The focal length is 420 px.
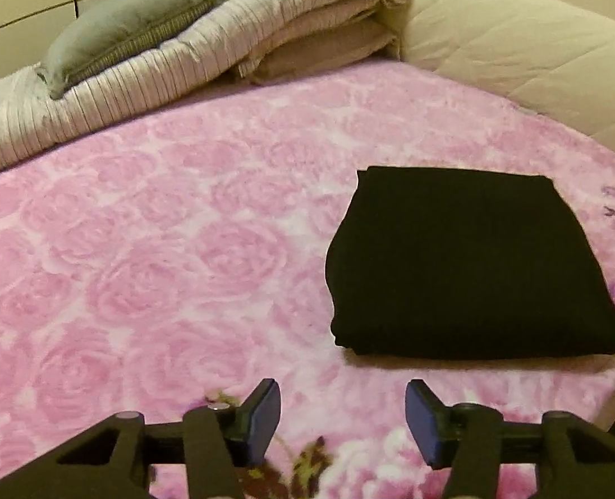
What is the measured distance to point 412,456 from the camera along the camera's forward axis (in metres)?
0.229

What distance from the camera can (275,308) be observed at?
13.23 inches

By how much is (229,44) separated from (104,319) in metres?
0.596

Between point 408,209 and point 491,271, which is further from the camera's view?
point 408,209

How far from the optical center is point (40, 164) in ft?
1.960

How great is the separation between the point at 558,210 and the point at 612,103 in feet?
1.439

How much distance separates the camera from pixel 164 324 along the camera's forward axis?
32.9cm

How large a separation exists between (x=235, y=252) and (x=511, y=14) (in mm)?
760

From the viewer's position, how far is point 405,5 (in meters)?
0.886

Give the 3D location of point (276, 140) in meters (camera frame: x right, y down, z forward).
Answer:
(-0.047, -0.163, 0.608)

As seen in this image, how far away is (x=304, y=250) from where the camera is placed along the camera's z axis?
0.398m

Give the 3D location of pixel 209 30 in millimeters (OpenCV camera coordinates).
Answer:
(-193, -418, 700)

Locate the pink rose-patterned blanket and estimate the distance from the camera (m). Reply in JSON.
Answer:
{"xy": [127, 266], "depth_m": 0.395}

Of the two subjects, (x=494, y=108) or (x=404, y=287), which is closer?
(x=404, y=287)

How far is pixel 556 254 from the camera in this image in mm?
306

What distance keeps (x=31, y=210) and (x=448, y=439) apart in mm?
601

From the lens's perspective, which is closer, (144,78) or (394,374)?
(394,374)

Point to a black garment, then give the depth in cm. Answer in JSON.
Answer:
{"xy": [468, 266], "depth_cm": 30.0}

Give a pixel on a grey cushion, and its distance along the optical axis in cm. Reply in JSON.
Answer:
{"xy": [127, 36], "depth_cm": 67.1}

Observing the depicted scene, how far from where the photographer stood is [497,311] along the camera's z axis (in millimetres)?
271
